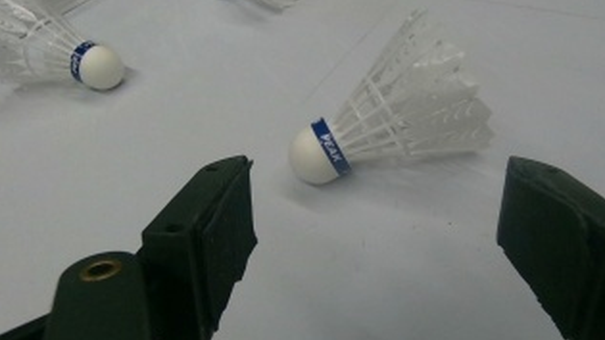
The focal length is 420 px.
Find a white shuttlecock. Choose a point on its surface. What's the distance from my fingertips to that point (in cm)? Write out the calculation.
Where the fingertips would meet: at (376, 199), depth ≈ 11.2 cm
White shuttlecock: at (22, 45), depth ≈ 23.9 cm
Ahead = object depth - fingertip depth = 23.9 - 11.2 = 12.7 cm
Right of the fingertips ≈ -19.4 cm
Down from the fingertips ≈ -8.1 cm
Straight-line distance = sqrt(ahead^2 + right^2 + down^2) = sqrt(12.7^2 + (-19.4)^2 + (-8.1)^2) = 24.6 cm
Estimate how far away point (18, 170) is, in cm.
21.9
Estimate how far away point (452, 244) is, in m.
0.161
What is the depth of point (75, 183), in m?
0.206
